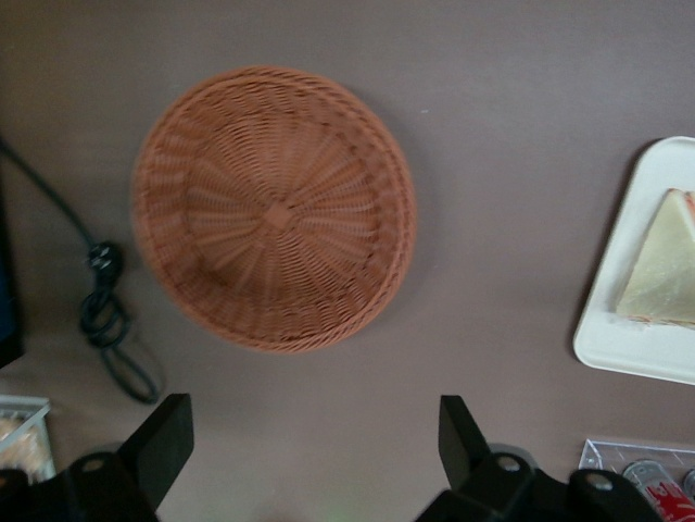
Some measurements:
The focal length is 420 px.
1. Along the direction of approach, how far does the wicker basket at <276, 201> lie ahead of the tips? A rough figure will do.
About 0.32 m along the axis.
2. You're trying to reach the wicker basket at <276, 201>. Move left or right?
I'd say left.
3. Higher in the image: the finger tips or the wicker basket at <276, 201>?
In the image, the wicker basket at <276, 201> appears higher than the finger tips.
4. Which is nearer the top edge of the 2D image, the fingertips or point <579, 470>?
The fingertips are closer to the top edge than point <579, 470>.
